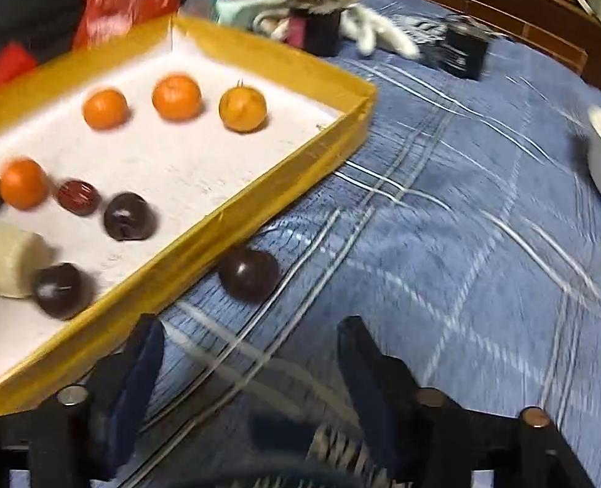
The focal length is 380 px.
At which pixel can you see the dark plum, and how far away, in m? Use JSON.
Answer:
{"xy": [248, 273], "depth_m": 0.169}

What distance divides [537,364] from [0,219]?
33.1 centimetres

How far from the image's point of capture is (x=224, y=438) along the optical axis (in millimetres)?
133

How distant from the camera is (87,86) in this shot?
275 millimetres

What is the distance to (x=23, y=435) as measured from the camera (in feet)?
0.176

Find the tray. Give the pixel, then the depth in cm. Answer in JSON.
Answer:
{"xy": [290, 174], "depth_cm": 19.6}

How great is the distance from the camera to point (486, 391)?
6.26 inches

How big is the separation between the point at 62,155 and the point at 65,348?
171mm

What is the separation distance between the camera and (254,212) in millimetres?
183

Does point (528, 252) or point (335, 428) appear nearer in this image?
point (335, 428)

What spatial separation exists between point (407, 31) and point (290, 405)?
47.9 cm

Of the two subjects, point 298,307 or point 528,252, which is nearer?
point 298,307

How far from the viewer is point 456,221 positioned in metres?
0.220

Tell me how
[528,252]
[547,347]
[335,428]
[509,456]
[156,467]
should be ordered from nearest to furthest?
[509,456]
[156,467]
[335,428]
[547,347]
[528,252]

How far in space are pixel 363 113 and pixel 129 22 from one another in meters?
0.741

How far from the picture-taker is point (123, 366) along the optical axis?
0.264 feet

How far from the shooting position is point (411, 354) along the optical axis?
0.169m

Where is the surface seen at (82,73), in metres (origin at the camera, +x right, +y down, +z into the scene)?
(-0.187, -0.150, 0.265)

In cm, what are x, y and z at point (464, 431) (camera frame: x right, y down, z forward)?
(3.9, 4.3, 7.3)
